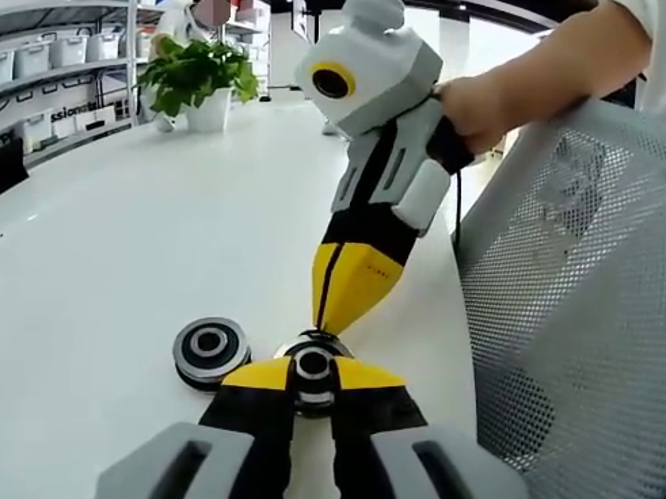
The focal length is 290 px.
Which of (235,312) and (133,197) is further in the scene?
(133,197)

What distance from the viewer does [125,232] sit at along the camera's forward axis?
25.0cm

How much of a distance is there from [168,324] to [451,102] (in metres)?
0.23

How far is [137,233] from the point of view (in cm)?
25.0

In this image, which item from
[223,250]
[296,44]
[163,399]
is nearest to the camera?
[163,399]

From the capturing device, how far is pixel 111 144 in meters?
0.67

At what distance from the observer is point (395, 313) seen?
0.19m

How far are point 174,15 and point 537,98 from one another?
1515mm

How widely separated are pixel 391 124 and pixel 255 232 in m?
0.16

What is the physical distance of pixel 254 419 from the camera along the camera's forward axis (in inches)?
2.70

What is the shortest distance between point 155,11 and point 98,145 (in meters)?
2.23

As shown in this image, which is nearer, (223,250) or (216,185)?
(223,250)

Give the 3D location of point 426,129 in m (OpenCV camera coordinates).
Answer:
(0.048, -0.060, 0.132)

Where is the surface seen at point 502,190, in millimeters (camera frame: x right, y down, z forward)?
(166, -54, 240)

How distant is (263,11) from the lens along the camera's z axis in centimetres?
342.8

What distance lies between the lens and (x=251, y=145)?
0.56m

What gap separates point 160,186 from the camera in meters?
0.36

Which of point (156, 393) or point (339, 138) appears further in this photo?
point (339, 138)

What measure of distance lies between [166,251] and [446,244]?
264 mm

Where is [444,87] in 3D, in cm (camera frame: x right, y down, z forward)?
(7.6, -10.7, 16.0)

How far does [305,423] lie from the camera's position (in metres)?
0.12

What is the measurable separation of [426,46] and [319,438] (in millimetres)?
217

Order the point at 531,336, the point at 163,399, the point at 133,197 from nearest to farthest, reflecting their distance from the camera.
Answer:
the point at 163,399 < the point at 531,336 < the point at 133,197
